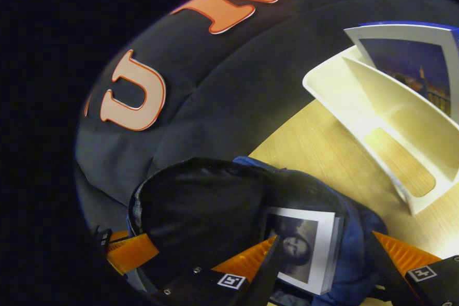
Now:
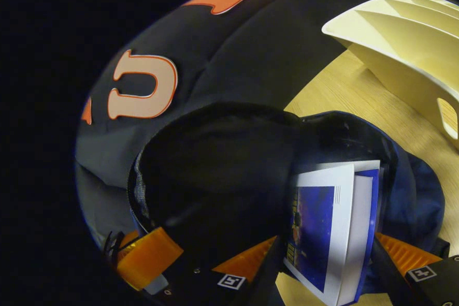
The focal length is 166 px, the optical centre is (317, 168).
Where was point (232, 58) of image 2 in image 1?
[219, 89]
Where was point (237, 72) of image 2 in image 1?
[221, 103]
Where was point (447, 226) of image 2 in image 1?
hidden
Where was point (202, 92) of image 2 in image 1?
[187, 117]
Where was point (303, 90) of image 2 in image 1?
[281, 127]
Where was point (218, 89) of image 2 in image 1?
[201, 118]
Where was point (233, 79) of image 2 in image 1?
[217, 110]
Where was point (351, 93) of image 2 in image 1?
[321, 140]
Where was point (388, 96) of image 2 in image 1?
[354, 147]
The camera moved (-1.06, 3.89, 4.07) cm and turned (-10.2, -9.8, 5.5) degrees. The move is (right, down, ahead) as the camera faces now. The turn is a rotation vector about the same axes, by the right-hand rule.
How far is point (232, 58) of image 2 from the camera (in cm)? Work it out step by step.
In image 1: (219, 89)
Lens distortion: too large to triangulate
Depth ≈ 27.3 cm
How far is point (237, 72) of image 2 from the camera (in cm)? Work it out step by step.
In image 1: (221, 103)
Lens distortion: too large to triangulate
Depth ≈ 31.3 cm
